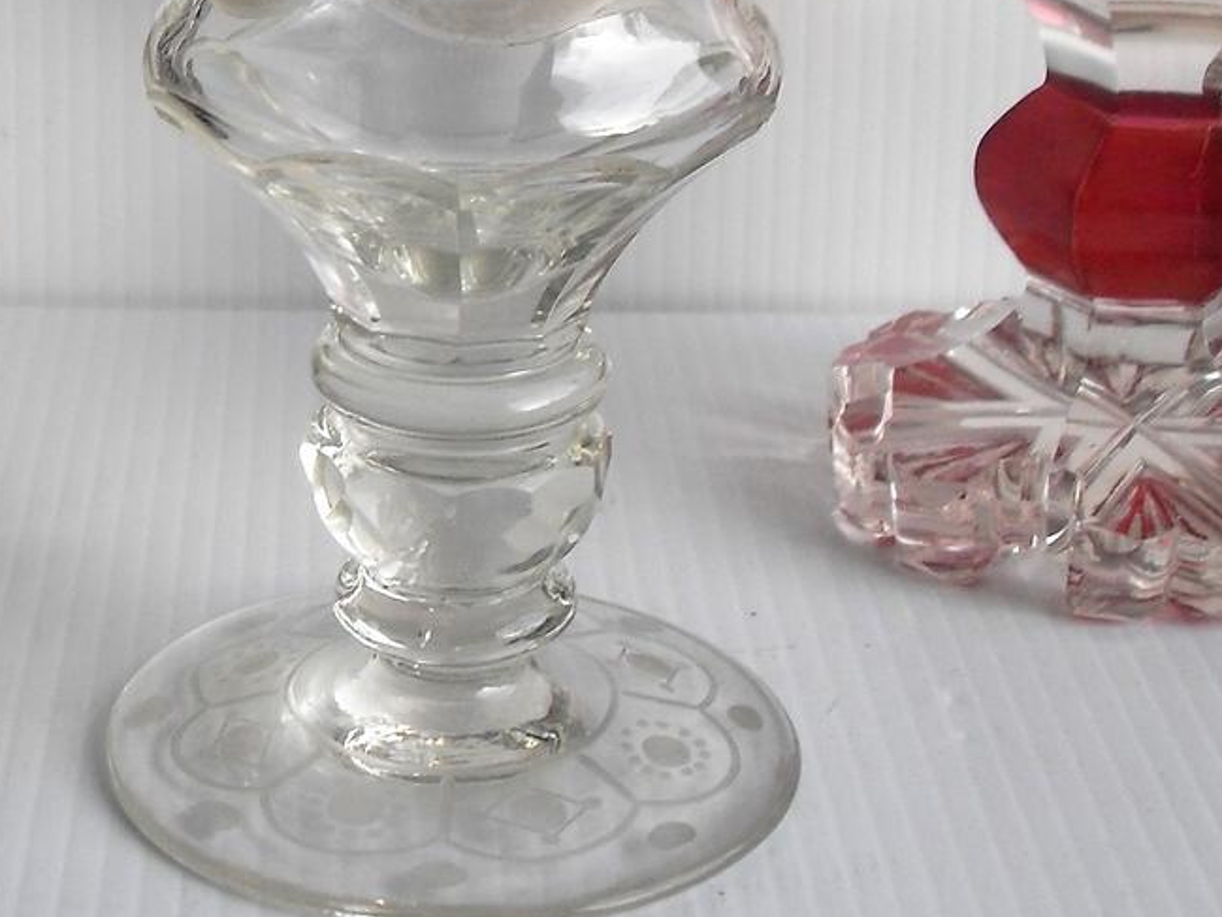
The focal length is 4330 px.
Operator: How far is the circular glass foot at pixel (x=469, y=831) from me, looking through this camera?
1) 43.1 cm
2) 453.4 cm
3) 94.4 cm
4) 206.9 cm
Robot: 1
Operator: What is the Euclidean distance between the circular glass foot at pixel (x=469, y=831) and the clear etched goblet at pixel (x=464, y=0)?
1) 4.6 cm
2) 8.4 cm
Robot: 2
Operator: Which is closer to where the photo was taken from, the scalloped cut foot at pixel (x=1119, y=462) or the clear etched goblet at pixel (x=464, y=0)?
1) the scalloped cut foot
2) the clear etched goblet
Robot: 2
